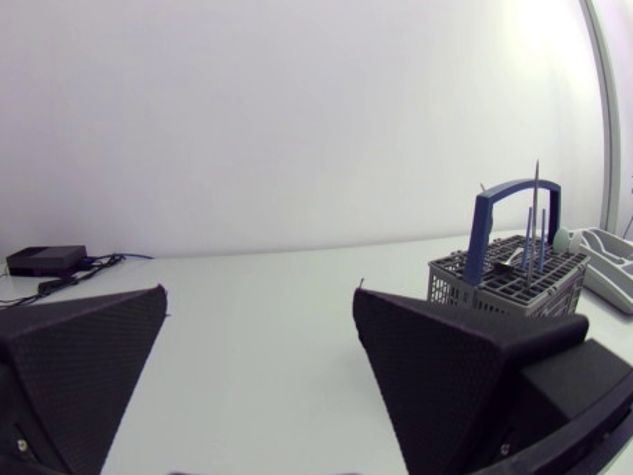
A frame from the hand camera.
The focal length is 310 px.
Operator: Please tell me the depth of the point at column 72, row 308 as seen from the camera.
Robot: about 5.4 centimetres
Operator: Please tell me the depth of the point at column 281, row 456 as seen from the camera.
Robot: about 23.3 centimetres
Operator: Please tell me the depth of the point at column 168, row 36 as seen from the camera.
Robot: about 61.6 centimetres
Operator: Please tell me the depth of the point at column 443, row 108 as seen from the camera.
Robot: about 79.1 centimetres
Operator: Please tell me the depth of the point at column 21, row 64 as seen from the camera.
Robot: about 52.6 centimetres
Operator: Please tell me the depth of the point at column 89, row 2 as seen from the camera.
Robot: about 52.5 centimetres
